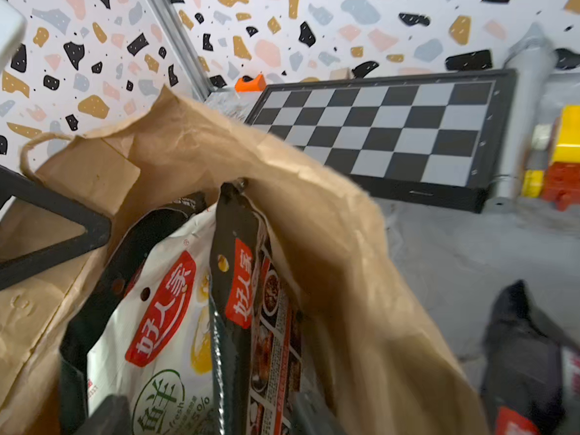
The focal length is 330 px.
I'm trying to tell which is farther from the camera, the surface at column 507, row 233 or the surface at column 307, row 420.
[a] the surface at column 307, row 420
[b] the surface at column 507, row 233

b

Tell me how far into the scene the surface at column 188, row 47 sits, measured from the camera.
[a] 337 mm
[b] 75 mm
[c] 713 mm
[d] 159 mm

c

So how far away from us is the surface at column 289, row 27 in this picture?
[a] 613 mm
[b] 281 mm

a

Which one is closer to the lens, the surface at column 273, row 120 or the surface at column 69, row 235, in this image?
[a] the surface at column 273, row 120
[b] the surface at column 69, row 235

b

I want to know how far the surface at column 448, row 68 is from the camera.
[a] 938 mm
[b] 362 mm
[c] 583 mm
[d] 1508 mm

c

how far away is the surface at column 289, row 27 from the surface at column 188, row 47
[a] 348 mm
[b] 247 mm

b

